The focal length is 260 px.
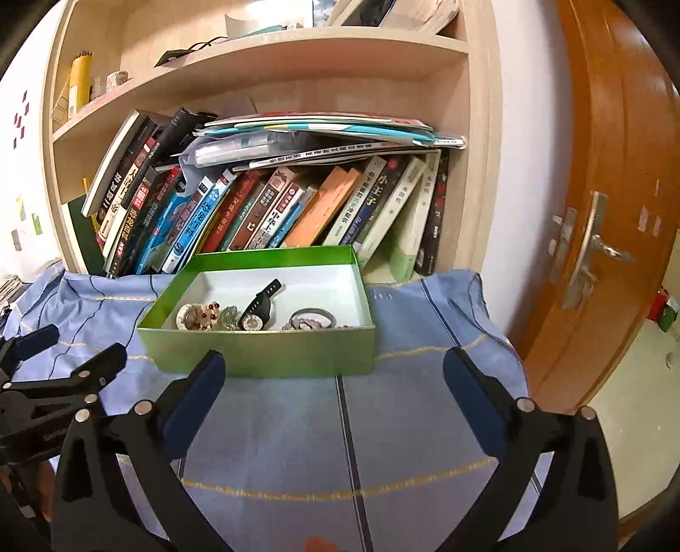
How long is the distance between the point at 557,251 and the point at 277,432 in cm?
45.5

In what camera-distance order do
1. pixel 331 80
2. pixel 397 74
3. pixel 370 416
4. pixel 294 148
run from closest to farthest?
1. pixel 370 416
2. pixel 294 148
3. pixel 397 74
4. pixel 331 80

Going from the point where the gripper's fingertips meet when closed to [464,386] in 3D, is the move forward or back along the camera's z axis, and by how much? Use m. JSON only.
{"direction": "back", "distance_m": 0.044}

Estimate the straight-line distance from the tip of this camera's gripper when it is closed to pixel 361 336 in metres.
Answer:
0.130

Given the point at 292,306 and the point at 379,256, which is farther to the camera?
the point at 379,256

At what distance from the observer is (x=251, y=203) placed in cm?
39.4

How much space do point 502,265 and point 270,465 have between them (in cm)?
50.3

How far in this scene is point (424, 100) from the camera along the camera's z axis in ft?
1.361

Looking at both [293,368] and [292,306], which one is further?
[292,306]

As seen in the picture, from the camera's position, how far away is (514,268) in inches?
17.39

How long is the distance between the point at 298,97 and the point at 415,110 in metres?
0.248

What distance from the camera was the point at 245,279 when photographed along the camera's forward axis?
0.439 meters

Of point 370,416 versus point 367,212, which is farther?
point 367,212

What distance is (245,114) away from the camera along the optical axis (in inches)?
18.08

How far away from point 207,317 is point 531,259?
1.979 ft

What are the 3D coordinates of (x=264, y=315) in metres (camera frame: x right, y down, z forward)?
(-0.102, 0.055, 0.358)

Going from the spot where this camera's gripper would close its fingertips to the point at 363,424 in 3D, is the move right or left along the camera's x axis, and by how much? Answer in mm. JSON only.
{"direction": "right", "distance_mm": 26}

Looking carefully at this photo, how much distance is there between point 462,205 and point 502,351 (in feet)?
0.698

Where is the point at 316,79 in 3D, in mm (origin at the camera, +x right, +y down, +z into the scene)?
(-41, -408, 426)

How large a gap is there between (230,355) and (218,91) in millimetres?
525

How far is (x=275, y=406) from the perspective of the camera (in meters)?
0.249

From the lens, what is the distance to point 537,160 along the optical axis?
1.091 feet

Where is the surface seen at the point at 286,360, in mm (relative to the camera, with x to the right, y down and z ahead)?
(-53, 89, 265)

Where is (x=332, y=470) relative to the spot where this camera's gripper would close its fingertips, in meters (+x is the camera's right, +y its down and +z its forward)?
(-0.004, 0.136, 0.057)

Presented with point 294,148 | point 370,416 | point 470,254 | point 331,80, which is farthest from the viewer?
point 331,80

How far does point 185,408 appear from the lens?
69 mm

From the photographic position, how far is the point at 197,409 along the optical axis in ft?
0.249
